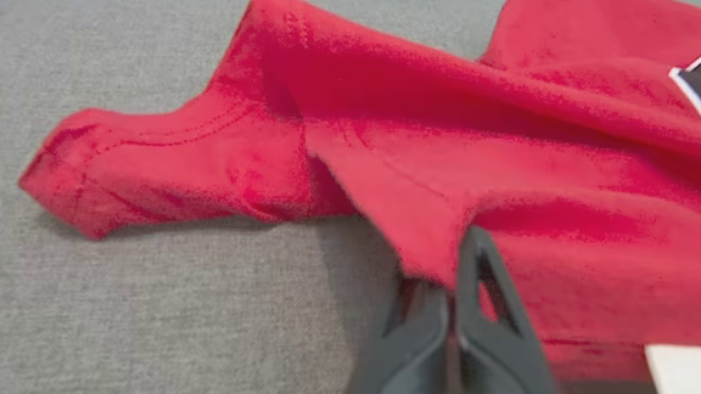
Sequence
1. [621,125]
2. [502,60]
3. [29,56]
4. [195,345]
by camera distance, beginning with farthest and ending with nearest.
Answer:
1. [29,56]
2. [502,60]
3. [621,125]
4. [195,345]

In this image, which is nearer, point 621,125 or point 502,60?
point 621,125

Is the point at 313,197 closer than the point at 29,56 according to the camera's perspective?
Yes

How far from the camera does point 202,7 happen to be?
0.998 ft

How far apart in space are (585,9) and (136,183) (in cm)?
19.1

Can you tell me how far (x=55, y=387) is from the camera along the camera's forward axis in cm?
14.5

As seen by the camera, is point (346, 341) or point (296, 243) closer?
point (346, 341)

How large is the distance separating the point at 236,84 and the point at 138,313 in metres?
0.086

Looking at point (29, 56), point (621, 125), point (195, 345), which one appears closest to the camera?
point (195, 345)

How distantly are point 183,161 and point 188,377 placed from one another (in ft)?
0.213

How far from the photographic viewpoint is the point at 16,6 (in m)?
0.293

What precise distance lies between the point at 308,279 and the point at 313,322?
0.048 feet

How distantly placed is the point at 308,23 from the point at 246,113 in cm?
3.8

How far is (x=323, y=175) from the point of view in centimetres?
18.3

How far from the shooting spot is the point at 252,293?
165 millimetres

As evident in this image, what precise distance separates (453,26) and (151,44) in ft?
0.465

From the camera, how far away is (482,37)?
29.4 cm

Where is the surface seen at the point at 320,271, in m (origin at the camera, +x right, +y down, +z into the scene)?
(-0.008, 0.021, 0.171)

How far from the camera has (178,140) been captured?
0.189 meters

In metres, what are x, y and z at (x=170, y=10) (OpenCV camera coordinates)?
(-0.082, -0.088, 0.298)

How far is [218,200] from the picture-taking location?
180 millimetres

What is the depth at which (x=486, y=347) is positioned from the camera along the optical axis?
7.5 centimetres

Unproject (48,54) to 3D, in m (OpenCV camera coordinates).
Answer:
(-0.116, -0.056, 0.255)
